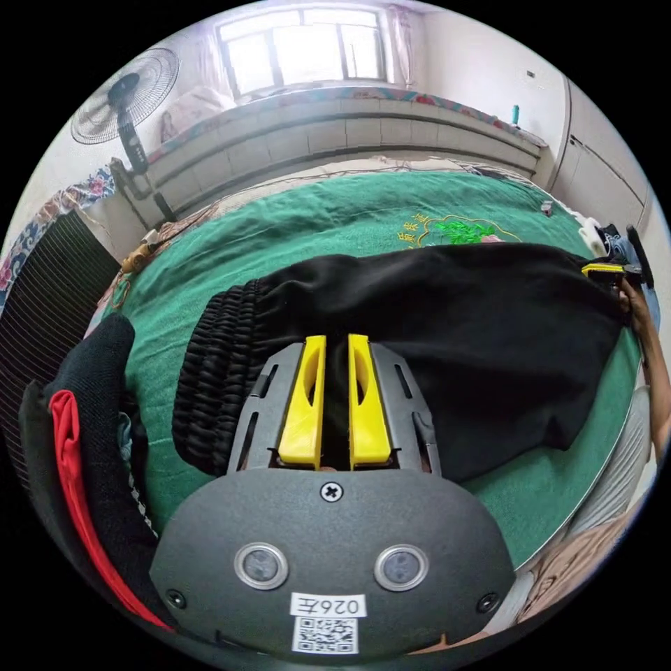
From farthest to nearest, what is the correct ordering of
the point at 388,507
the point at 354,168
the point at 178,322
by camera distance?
1. the point at 354,168
2. the point at 178,322
3. the point at 388,507

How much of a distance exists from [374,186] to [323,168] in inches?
12.35

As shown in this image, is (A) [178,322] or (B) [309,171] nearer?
(A) [178,322]

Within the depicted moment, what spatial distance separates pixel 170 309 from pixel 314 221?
1.090ft

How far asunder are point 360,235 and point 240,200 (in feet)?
1.490

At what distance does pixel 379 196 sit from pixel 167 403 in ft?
1.794

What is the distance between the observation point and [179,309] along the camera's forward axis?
292 mm

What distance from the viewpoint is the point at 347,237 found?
0.318 meters

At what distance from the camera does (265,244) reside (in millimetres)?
340

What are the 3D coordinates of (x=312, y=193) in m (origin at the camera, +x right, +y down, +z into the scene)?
(-0.058, -0.342, 0.378)

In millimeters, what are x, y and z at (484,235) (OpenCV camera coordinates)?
(296, -214, 297)

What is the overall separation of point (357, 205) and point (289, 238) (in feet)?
0.517

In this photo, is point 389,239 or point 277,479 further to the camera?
point 389,239

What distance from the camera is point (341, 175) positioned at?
0.462 metres

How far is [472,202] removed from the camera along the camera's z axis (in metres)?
0.354

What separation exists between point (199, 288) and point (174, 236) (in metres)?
0.314

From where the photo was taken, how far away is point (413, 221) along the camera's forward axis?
12.97 inches

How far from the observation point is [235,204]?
1.534ft

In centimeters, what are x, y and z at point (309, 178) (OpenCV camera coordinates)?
(-8.8, -50.2, 47.9)

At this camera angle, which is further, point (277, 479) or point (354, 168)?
point (354, 168)

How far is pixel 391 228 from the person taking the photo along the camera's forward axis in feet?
1.059

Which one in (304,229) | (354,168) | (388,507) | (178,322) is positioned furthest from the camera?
(354,168)

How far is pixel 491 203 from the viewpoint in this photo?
0.355m
